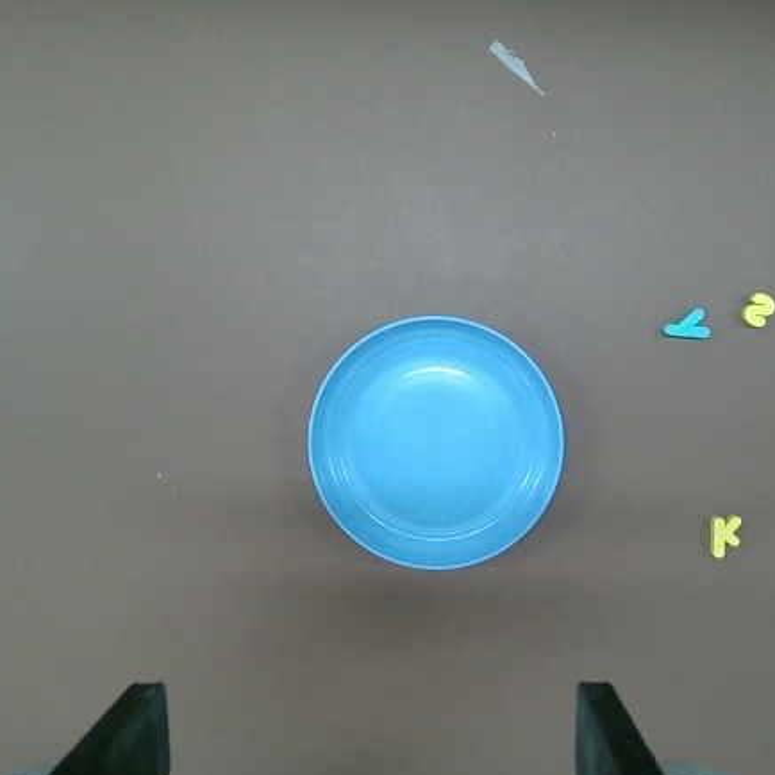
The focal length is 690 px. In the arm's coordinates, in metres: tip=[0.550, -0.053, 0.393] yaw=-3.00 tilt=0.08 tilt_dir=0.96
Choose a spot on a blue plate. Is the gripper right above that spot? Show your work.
Blue plate: pixel (434, 420)
Where the gripper would land: (433, 441)
Offset right in the picture ~ 0.001 m
Offset up in the picture ~ 0.017 m
Picture right, in the arm's axes = (cos(yaw), sin(yaw)) = (cos(-3.00), sin(-3.00)) = (-0.990, -0.141)
Picture up, in the arm's axes = (-sin(yaw), cos(yaw)) = (0.141, -0.990)
Move = offset right * picture right + offset up * picture up = 0.001 * (-0.990, -0.141) + 0.017 * (0.141, -0.990) = (0.001, -0.017) m
Target = tip + move = (0.550, -0.053) + (0.001, -0.017) = (0.551, -0.070) m
Length of the move = sqrt(0.001**2 + (-0.017)**2) = 0.017 m
Lined up (within 0.02 m)? 0.017 < 0.02, so yes
